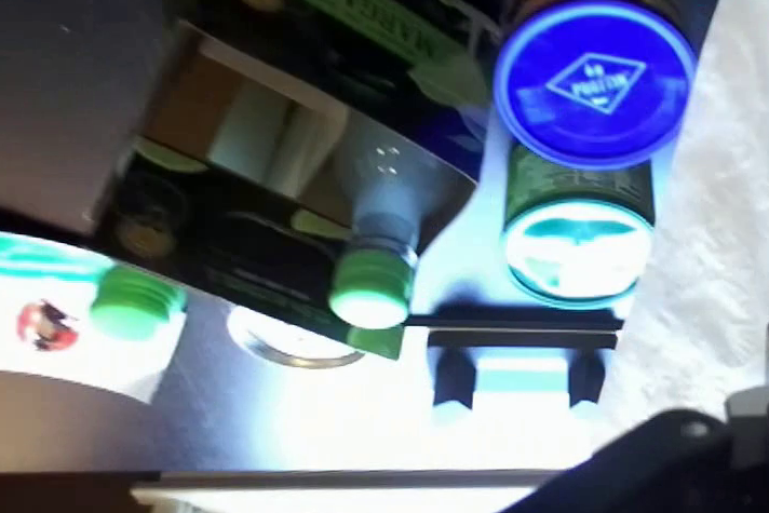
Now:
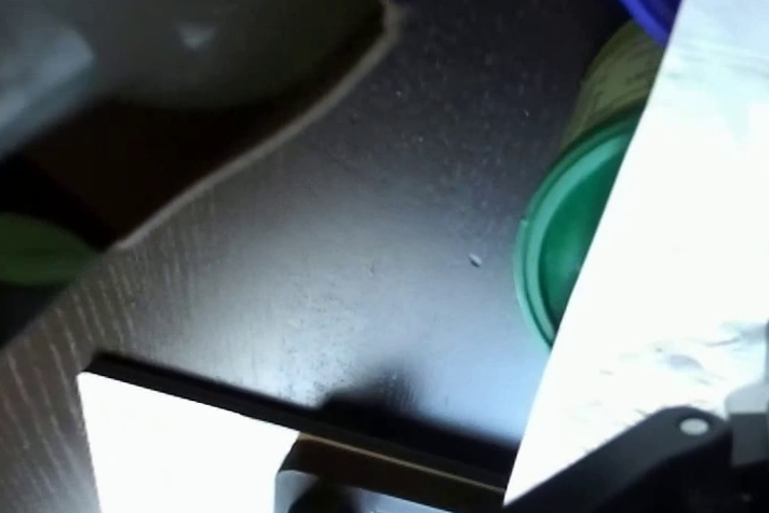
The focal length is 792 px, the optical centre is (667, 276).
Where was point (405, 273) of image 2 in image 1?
[462, 232]
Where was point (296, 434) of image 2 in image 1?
[428, 329]
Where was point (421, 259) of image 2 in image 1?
[468, 223]
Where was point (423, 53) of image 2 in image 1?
hidden
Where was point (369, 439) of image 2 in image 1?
[466, 320]
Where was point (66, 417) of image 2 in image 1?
hidden
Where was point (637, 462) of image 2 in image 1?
on the gripper
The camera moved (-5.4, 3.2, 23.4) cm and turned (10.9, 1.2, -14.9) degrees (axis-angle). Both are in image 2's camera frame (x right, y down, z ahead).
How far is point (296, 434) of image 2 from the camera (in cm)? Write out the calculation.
Match in image 1: (428, 329)
Lens distortion: small
With the camera's turn undone = (428, 329) rotated by (-10.9, -1.2, 14.9) degrees = (378, 415)
Shift in x = 378 - 296 = 82 px
Pixels from centre = 378 - 667 = -289 px
Depth = (focal length * move right - pixels from centre * move ahead) / shift = (792 * (-5.4) - (-289) * 23.4) / 82 = (-4276.8 - (-6762.6)) / 82 = 2485.8 / 82 = 30.3 cm
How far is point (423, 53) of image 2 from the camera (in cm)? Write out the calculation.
Match in image 1: hidden, so can't triangulate
Depth: about 20.3 cm
